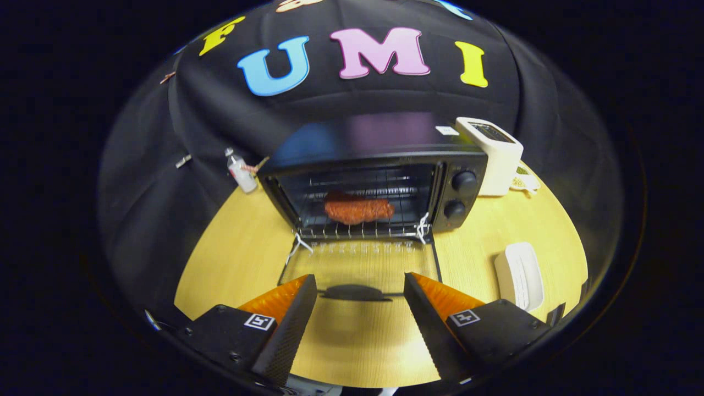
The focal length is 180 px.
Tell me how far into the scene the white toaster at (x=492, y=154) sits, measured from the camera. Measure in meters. 0.276m.
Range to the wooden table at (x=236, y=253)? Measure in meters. 0.368m.
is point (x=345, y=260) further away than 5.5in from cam Yes.
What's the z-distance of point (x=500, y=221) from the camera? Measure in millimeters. 290mm.
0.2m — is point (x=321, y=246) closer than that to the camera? No.
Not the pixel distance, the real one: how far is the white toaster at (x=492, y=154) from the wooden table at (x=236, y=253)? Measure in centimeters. 64.3cm.
